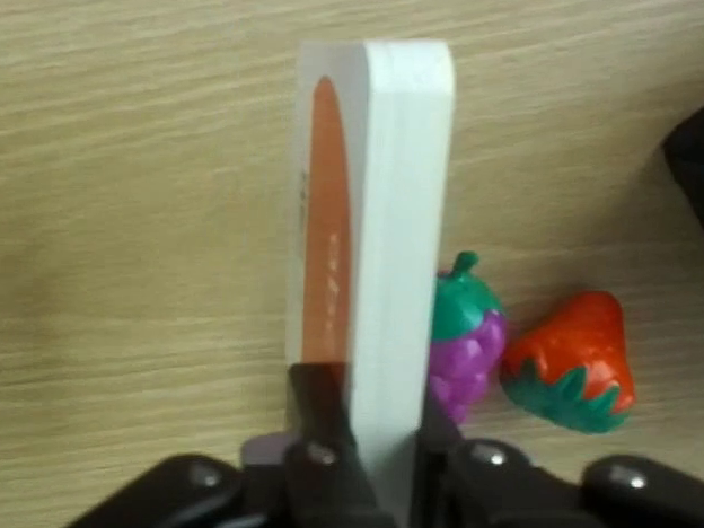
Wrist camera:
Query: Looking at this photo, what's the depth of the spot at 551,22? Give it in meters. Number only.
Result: 0.308
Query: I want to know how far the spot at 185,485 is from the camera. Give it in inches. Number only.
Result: 4.4
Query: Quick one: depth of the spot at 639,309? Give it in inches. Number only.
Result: 13.5
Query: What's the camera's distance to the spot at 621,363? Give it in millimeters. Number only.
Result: 305
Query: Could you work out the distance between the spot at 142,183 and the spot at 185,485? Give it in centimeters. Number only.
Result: 19.4
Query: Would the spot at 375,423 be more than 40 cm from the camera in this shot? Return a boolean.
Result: False
